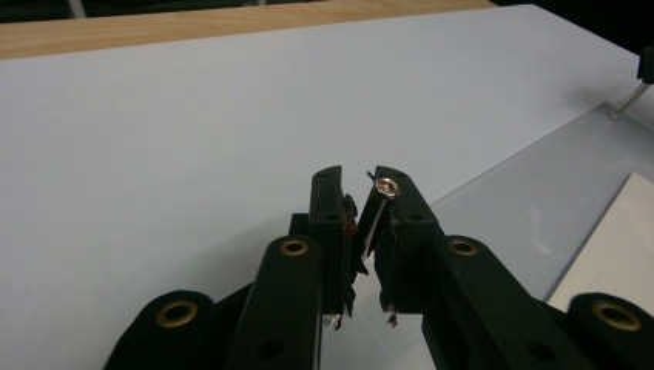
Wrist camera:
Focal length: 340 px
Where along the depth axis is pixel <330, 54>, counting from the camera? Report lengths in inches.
10.3
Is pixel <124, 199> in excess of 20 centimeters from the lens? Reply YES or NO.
NO
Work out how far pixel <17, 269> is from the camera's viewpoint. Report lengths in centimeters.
11.3
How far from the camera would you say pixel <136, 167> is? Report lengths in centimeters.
15.1
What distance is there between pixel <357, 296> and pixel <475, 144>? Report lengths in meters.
0.142
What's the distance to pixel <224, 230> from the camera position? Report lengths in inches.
5.4
